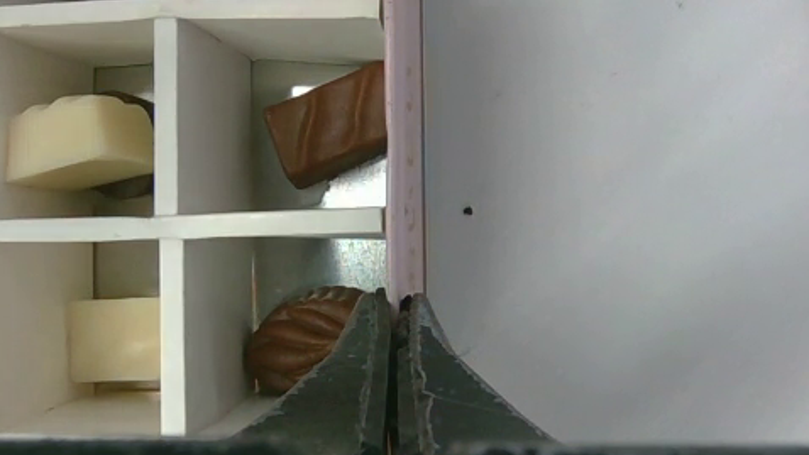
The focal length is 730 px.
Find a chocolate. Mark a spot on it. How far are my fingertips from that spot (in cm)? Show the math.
Where the fingertips would meet: at (394, 308), depth: about 15.0 cm
Chocolate: at (329, 122), depth: about 16.6 cm
Forward = object depth - fingertip depth = 16.6 - 15.0 = 1.6 cm
Right of the fingertips: about -1.5 cm
Down from the fingertips: about -4.0 cm
Distance = sqrt(forward^2 + right^2 + down^2) = sqrt(1.6^2 + (-1.5)^2 + (-4.0)^2) = 4.6 cm
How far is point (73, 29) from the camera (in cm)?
15.6
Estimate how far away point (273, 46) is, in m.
0.175
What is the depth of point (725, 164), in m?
0.210
